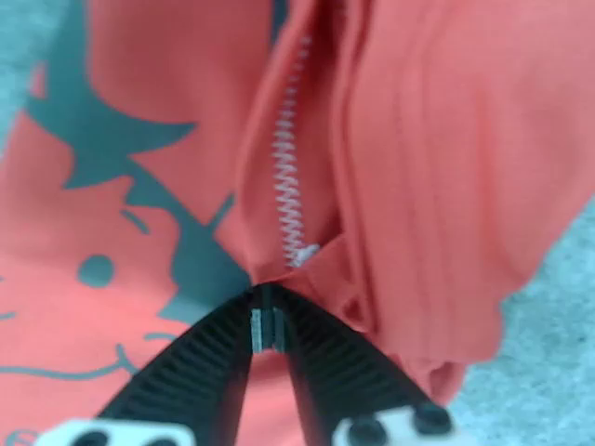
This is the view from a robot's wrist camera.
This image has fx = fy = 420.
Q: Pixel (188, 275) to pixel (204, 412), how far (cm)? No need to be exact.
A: About 4 centimeters
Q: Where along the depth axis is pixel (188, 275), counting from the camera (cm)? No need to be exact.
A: About 12 centimeters
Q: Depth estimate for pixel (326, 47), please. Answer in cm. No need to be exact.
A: About 10 centimeters
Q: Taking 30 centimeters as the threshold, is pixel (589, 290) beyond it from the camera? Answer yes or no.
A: No
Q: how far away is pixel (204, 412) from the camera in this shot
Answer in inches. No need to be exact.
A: About 3 inches
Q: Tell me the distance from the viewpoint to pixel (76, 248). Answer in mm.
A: About 110 millimeters
